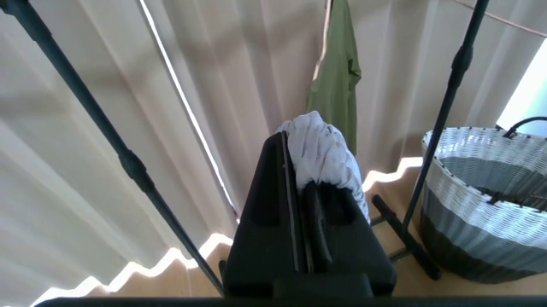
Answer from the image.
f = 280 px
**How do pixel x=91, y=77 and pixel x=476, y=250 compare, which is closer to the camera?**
Pixel x=91, y=77.

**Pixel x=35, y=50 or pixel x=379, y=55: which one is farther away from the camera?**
Pixel x=379, y=55.

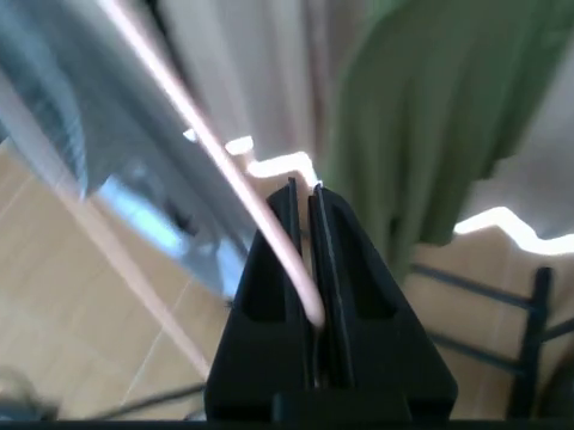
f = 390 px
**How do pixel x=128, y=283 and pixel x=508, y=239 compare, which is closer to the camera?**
Pixel x=508, y=239.

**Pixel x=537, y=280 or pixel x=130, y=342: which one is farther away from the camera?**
Pixel x=130, y=342.

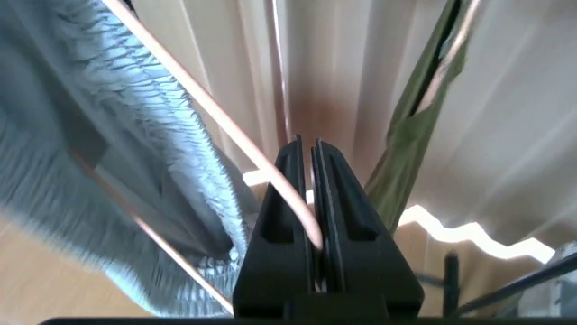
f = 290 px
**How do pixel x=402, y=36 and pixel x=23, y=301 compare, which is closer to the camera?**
Pixel x=402, y=36.

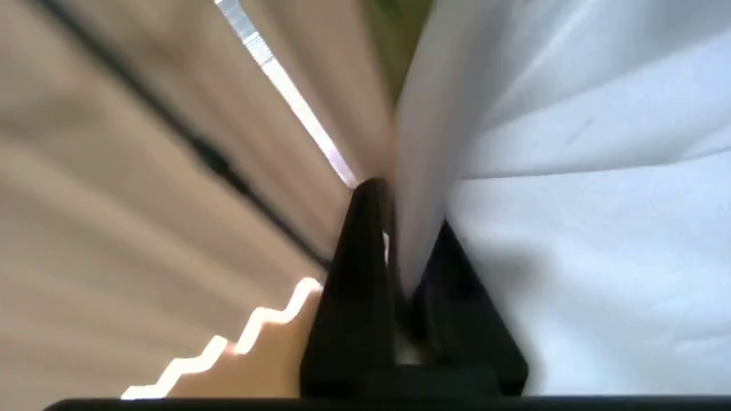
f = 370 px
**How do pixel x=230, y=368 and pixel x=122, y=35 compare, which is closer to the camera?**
Pixel x=122, y=35.

